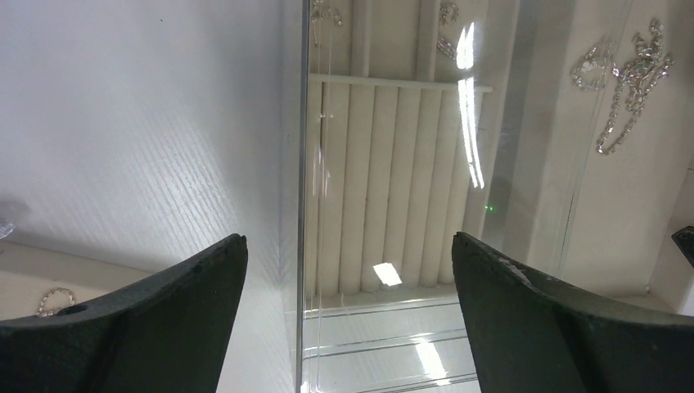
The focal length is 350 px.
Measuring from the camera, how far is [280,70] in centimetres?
20.8

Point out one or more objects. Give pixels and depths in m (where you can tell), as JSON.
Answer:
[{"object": "sparkling silver chain", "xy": [628, 90]}, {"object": "clear plastic box", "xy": [385, 328]}, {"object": "ribbed beige insert", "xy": [394, 188], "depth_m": 0.245}]

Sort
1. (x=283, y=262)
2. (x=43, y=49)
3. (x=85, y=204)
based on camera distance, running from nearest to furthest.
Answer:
1. (x=43, y=49)
2. (x=85, y=204)
3. (x=283, y=262)

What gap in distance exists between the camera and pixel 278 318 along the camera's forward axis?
0.845 ft

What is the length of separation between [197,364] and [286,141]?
0.147 metres

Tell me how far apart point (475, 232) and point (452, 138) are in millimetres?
75

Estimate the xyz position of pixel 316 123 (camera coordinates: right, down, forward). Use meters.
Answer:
(-0.023, -0.047, 0.222)

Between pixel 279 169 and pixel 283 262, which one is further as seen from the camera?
pixel 283 262

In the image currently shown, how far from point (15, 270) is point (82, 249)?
0.113 feet

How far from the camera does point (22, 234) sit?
0.197 m

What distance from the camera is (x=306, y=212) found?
234 mm

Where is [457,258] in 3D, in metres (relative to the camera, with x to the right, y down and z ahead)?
(0.041, 0.024, 0.138)

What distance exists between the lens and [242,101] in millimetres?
208

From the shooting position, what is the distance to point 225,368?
258 millimetres

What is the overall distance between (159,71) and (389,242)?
177mm

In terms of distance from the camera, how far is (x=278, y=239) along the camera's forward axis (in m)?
0.239

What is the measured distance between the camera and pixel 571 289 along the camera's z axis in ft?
0.287

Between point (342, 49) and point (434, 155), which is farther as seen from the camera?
point (434, 155)
